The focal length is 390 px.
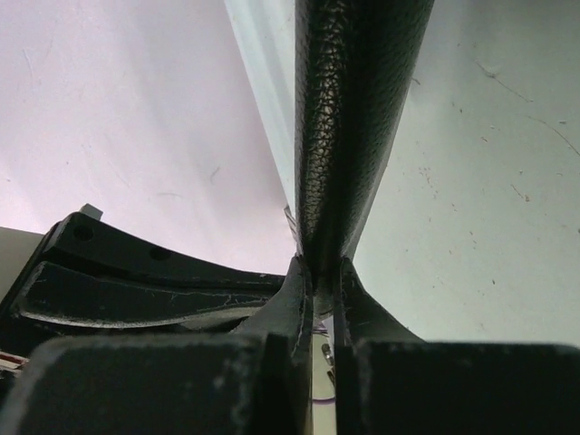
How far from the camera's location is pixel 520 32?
0.125 meters

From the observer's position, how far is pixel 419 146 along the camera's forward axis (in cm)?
21.7

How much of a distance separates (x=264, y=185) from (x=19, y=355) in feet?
2.253

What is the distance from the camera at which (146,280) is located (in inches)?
7.06

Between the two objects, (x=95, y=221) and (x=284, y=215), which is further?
(x=284, y=215)

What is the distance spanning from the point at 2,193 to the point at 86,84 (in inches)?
9.36

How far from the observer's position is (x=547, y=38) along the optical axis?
0.381 ft

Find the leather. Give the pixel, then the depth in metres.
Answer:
(323, 270), 0.121 metres

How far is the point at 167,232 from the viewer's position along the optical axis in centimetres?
80.6

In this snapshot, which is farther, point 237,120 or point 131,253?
point 237,120

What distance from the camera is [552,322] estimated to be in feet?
0.521

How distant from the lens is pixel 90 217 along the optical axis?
0.186 m

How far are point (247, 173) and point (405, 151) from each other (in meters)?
0.602

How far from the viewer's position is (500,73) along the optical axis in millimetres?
140

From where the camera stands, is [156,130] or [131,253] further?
[156,130]

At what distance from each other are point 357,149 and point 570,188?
94mm

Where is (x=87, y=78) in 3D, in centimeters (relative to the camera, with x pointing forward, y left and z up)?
(70.2, 34.6, 23.9)

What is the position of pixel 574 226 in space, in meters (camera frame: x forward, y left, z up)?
(0.130, -0.102, -0.003)
